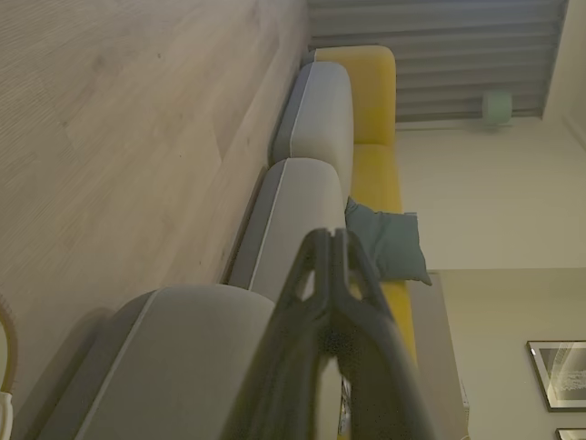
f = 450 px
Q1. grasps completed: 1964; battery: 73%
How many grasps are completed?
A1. 1964 grasps.

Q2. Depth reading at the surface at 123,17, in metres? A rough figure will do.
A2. About 0.9 m

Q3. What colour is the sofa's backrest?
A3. Yellow.

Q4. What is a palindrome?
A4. A palindrome is a word or phrase that reads the same forwards and backwards.

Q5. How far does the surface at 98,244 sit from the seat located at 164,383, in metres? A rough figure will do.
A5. About 0.3 m

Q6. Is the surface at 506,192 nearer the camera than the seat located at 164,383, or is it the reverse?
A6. The seat located at 164,383

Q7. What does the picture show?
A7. A sideways view of a living room with a sofa, a cushion, a wood-look floor and a dark gripper in front.

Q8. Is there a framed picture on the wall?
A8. Yes, there is.

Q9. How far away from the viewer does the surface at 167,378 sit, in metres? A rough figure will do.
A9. About 0.6 m

